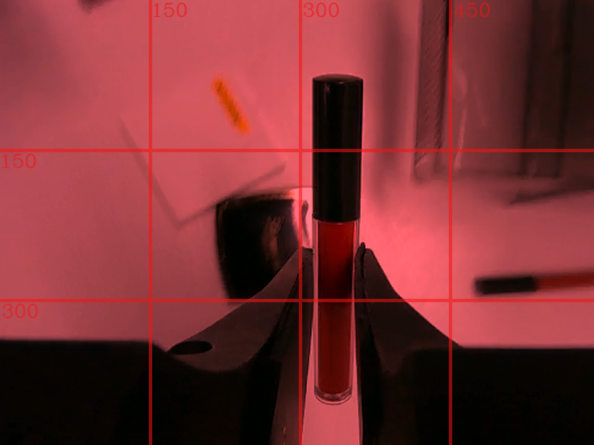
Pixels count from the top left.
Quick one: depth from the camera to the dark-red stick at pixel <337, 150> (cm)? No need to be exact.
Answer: 12
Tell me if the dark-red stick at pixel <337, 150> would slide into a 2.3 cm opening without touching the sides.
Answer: Yes.
